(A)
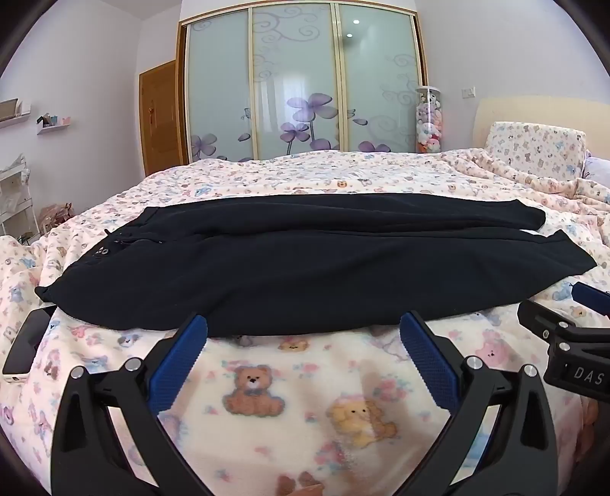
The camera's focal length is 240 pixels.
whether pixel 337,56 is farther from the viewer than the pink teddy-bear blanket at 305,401 Yes.
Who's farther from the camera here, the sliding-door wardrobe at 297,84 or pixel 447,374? The sliding-door wardrobe at 297,84.
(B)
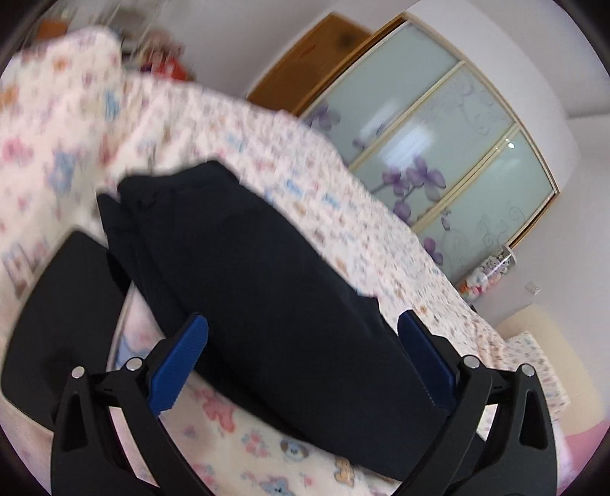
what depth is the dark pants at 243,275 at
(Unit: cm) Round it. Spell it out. Seventeen centimetres.
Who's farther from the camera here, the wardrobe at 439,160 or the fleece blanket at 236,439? The wardrobe.
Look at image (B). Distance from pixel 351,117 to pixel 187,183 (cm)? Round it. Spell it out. Two hundred seventeen centimetres.
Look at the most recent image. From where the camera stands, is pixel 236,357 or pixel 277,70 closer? Pixel 236,357.
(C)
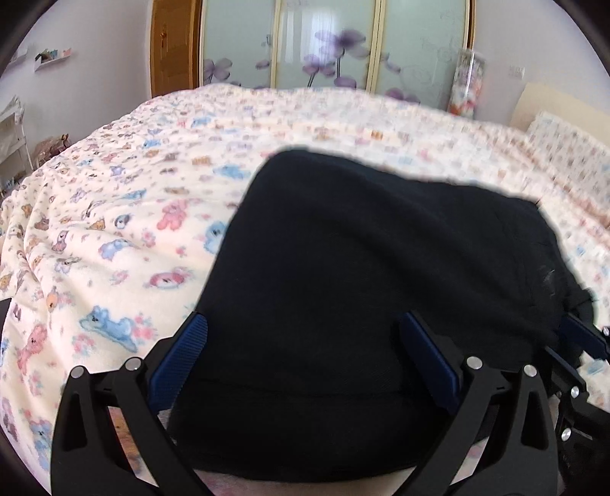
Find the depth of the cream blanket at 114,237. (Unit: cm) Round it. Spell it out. Sixteen centimetres.
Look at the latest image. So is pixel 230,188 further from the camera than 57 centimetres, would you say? No.
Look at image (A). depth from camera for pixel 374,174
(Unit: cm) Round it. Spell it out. Seventy-five centimetres.
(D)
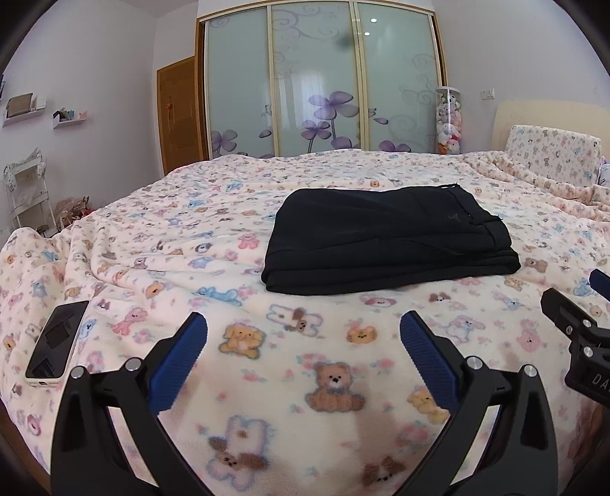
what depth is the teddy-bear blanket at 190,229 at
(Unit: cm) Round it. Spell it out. Thirty-nine centimetres.
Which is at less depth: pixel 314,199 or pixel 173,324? Pixel 173,324.
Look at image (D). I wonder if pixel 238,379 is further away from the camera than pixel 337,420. Yes.
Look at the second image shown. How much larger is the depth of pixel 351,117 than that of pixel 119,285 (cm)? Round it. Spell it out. One hundred eighty-one centimetres.
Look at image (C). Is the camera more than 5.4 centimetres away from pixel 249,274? Yes.
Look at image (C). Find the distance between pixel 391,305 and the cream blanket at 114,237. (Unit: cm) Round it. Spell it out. Twenty-three centimetres.
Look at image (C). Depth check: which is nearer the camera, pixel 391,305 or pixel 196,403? Pixel 196,403.
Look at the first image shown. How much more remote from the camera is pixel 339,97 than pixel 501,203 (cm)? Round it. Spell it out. One hundred forty-three centimetres.
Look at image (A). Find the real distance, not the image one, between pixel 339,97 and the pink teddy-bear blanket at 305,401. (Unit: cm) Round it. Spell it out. Two hundred thirty-one centimetres.
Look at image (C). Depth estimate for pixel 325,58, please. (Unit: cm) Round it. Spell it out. One hundred forty-seven centimetres.
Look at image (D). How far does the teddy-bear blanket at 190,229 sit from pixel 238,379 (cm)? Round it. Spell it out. Thirty-four centimetres.
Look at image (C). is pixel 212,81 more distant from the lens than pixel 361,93 Yes.
